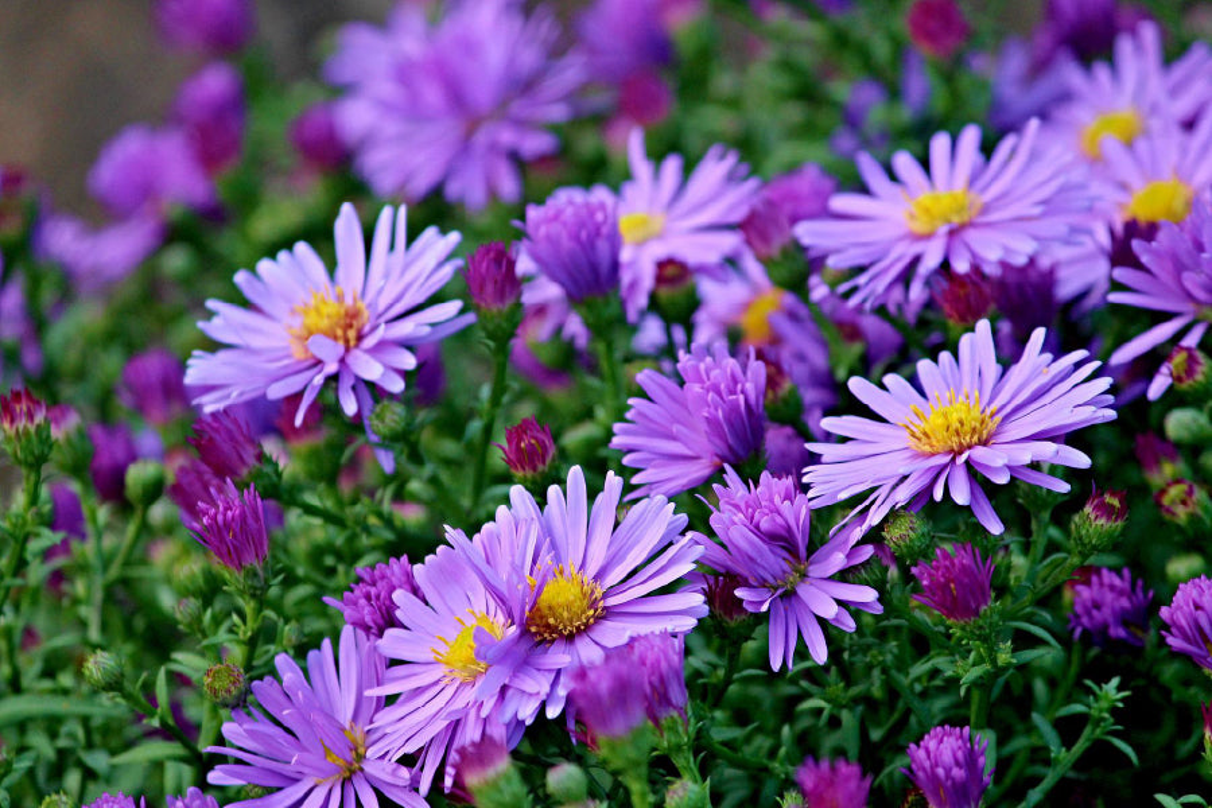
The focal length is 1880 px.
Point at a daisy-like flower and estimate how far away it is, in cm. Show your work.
Position in the image: (960, 428)
Endpoints: (804, 480), (1108, 383)
Apparent span = √((1108 − 804)² + (480 − 383)²) = 319 px
Physical span ≈ 3.4 cm
Depth = focal length × physical span ÷ apparent span = 1880 × 3.4 ÷ 319 = 20.0 cm
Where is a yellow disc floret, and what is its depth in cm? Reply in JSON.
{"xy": [951, 424], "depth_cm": 19.8}
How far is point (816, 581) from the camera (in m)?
0.195
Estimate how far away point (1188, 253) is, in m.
0.214
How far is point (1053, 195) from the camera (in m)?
0.233
